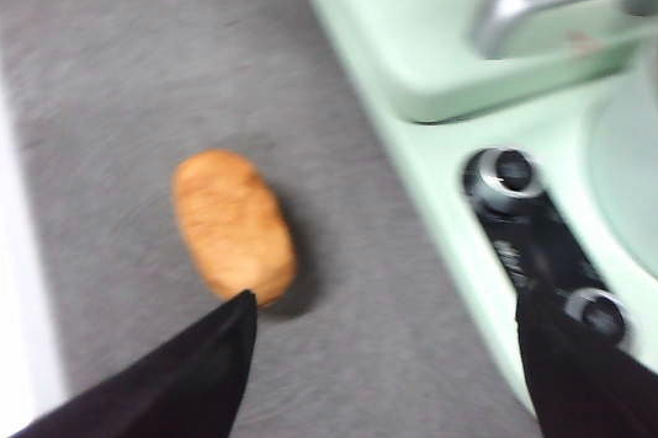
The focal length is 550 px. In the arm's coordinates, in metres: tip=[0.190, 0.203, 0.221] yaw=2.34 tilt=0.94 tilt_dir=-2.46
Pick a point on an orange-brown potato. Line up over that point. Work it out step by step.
Orange-brown potato: at (234, 230)
Going straight down, the gripper lands at: (335, 433)
Error right in the picture ≈ -0.062 m
Error up in the picture ≈ 0.089 m
Picture right, in the arm's axes = (cos(yaw), sin(yaw)) = (cos(2.34), sin(2.34)) = (-0.696, 0.718)
Picture up, in the arm's axes = (-sin(yaw), cos(yaw)) = (-0.718, -0.696)
Move = error right * picture right + error up * picture up = -0.062 * (-0.696, 0.718) + 0.089 * (-0.718, -0.696) = (-0.021, -0.106) m
New position = tip + move = (0.190, 0.203) + (-0.021, -0.106) = (0.169, 0.097) m
Distance to move = sqrt((-0.021)^2 + (-0.106)^2) = 0.108 m
Lined up already (within 0.02 m)? 0.108 >= 0.02, so no
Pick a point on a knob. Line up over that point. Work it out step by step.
Knob: at (505, 185)
Going straight down, the gripper lands at: (335, 433)
Error right in the picture ≈ 0.079 m
Error up in the picture ≈ 0.112 m
Picture right, in the arm's axes = (cos(yaw), sin(yaw)) = (cos(2.34), sin(2.34)) = (-0.696, 0.718)
Picture up, in the arm's axes = (-sin(yaw), cos(yaw)) = (-0.718, -0.696)
Move = error right * picture right + error up * picture up = 0.079 * (-0.696, 0.718) + 0.112 * (-0.718, -0.696) = (-0.135, -0.021) m
New position = tip + move = (0.190, 0.203) + (-0.135, -0.021) = (0.055, 0.182) m
Distance to move = sqrt((-0.135)^2 + (-0.021)^2) = 0.137 m
Lined up already (within 0.02 m)? 0.137 >= 0.02, so no
